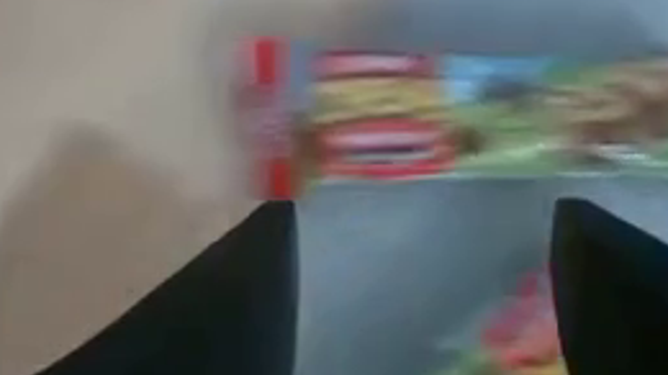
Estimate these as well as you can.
Point (594, 83) appears at a camera distance of 0.211 m.
Comparing the red-and-green granola bar at (474, 119) and point (106, 345), the more distant object is the red-and-green granola bar at (474, 119).
The segment joining point (68, 83) and point (309, 232) has a length of 0.070 m.
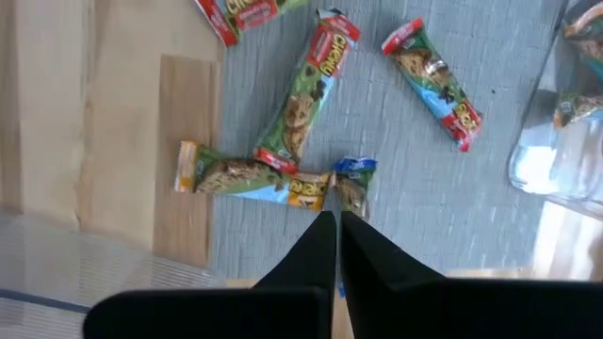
The blue-ended bar at (353, 184) appears at a camera distance of 0.266 m.
Comparing point (513, 111) and point (111, 67), the more distant object is point (513, 111).
The segment joining the blue-ended bar at (353, 184) and the tan bar at (251, 177) has a length of 0.088 m.
